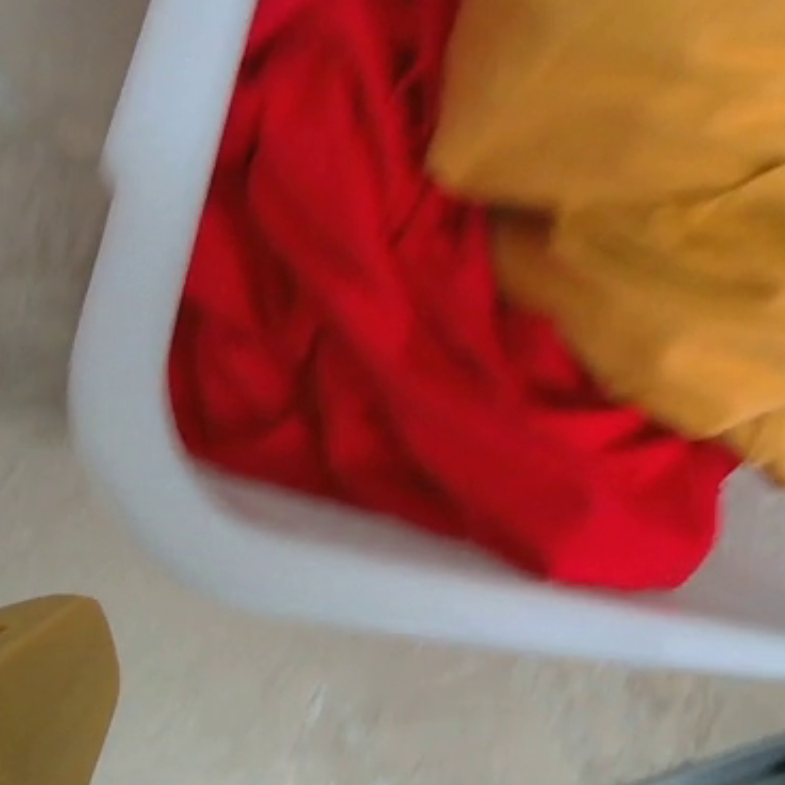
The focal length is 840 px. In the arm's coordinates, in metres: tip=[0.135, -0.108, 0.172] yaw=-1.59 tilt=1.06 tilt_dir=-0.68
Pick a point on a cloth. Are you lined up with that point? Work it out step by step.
Cloth: at (668, 92)
Going straight down, the gripper lands at: (246, 609)
Offset right in the picture ≈ 0.090 m
Offset up in the picture ≈ 0.124 m
Picture right, in the arm's axes = (cos(yaw), sin(yaw)) = (cos(-1.59), sin(-1.59)) = (-0.019, -1.000)
Picture up, in the arm's axes = (-sin(yaw), cos(yaw)) = (1.000, -0.019)
Move = offset right * picture right + offset up * picture up = 0.090 * (-0.019, -1.000) + 0.124 * (1.000, -0.019) = (0.122, -0.092) m
Target = tip + move = (0.135, -0.108) + (0.122, -0.092) = (0.257, -0.200) m
Distance to move = sqrt(0.122^2 + (-0.092)^2) = 0.153 m
Lined up (within 0.02 m)? 0.153 >= 0.02, so no
